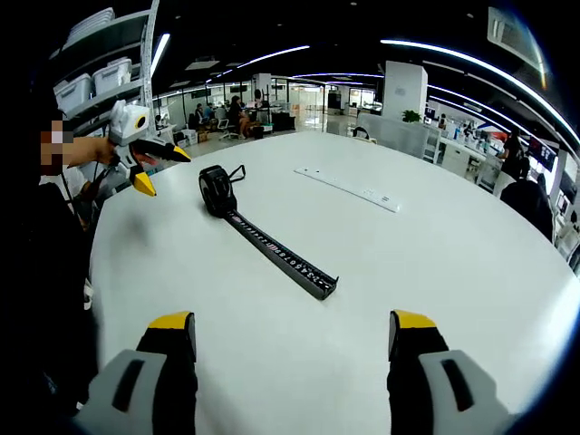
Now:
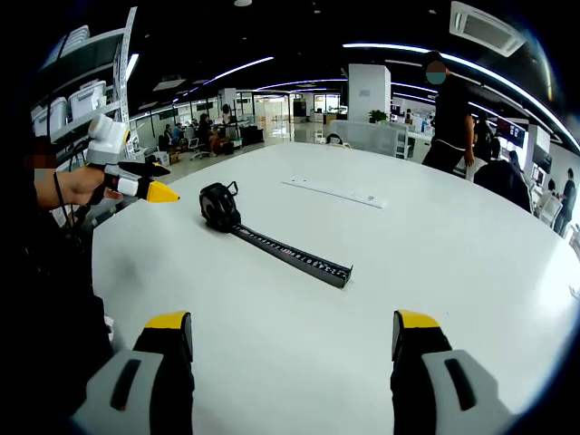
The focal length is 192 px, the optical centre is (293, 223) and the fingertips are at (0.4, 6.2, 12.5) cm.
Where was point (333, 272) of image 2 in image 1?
[316, 280]
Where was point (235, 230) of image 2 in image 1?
[228, 216]
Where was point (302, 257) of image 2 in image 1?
[286, 257]
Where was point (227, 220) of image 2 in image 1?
[222, 205]
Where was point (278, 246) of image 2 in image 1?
[265, 240]
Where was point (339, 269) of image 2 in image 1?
[323, 278]
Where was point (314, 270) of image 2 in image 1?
[295, 274]
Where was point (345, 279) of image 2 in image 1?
[327, 290]
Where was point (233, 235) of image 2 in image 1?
[226, 221]
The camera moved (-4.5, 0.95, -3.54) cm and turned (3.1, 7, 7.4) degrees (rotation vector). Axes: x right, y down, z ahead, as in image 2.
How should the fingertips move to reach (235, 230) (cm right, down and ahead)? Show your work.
Match in image 1: (228, 216)
Lens distortion: small
Corrected for the turn = (228, 216) rotated by (-3.1, -7, -7.4) degrees = (201, 237)
Disparity in x = 201 - 235 = -34 px
Pixels from centre = 201 - 293 = -92 px
Depth = (focal length * move right - pixels from centre * move ahead) / disparity = (192 * (-4.5) - (-92) * (-3.54)) / (-34) = (-864 - 325.68) / (-34) = -1189.68 / (-34) = 35.0 cm
Right of the camera ~ -10.9 cm
Down from the camera ~ 1.4 cm
From the fingertips = (right, down, depth) - fingertips = (-10.9, 1.4, 35.0) - (0.4, 6.2, 12.5) = (-11.3, -4.8, 22.5) cm
Between the fingers? no
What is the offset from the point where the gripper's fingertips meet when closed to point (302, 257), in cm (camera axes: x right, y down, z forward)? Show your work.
Match in image 1: (286, 257)
Lens distortion: small
Corrected for the turn = (286, 257) rotated by (-3.1, -7, -7.4) degrees = (267, 270)
Disparity in x = 267 - 302 = -35 px
Pixels from centre = 267 - 293 = -26 px
Depth = (focal length * move right - pixels from centre * move ahead) / disparity = (192 * (-4.5) - (-26) * (-3.54)) / (-35) = (-864 - 92.04) / (-35) = -956.04 / (-35) = 27.3 cm
Right of the camera ~ 1.3 cm
Down from the camera ~ 5.0 cm
From the fingertips = (right, down, depth) - fingertips = (1.3, 5.0, 27.3) - (0.4, 6.2, 12.5) = (0.9, -1.2, 14.8) cm
Between the fingers? no
